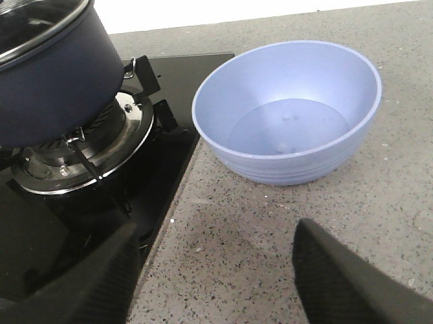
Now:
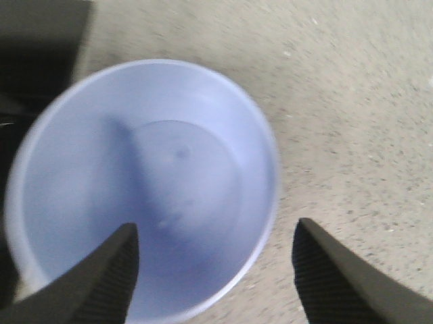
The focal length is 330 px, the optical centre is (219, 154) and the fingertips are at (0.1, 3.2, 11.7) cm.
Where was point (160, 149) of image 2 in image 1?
[276, 113]
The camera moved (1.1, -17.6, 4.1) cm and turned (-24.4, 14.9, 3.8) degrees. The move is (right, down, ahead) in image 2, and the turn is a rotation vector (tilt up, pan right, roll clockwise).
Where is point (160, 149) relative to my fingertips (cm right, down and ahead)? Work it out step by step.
In image 1: (276, 113)
Lens distortion: small
Without the rotation = (276, 113) rotated by (24.4, -14.9, -3.8) degrees = (182, -49)
Parallax in y = -49 − 149 = -198 px
Pixels from centre = -49 − 154 = -203 px
Depth = (focal length × move down − pixels from centre × move ahead) ÷ parallax = (330 × (-17.6) − (-203) × 4.1) ÷ (-198) = (-5808 − (-832.3)) ÷ (-198) = -4975.7 ÷ (-198) = 25.1 cm
Right of the camera = (x − centre x) × depth ÷ focal length = (160 − 219) × 25.1 ÷ 330 = -4.5 cm
Down from the camera = (y − centre y) × depth ÷ focal length = (149 − 154) × 25.1 ÷ 330 = -0.4 cm
From the fingertips = (right, down, depth) − fingertips = (-4.5, -0.4, 25.1) − (0.1, 3.2, 11.7) = (-4.6, -3.6, 13.4) cm
Would closing now pinch that exact spot? no
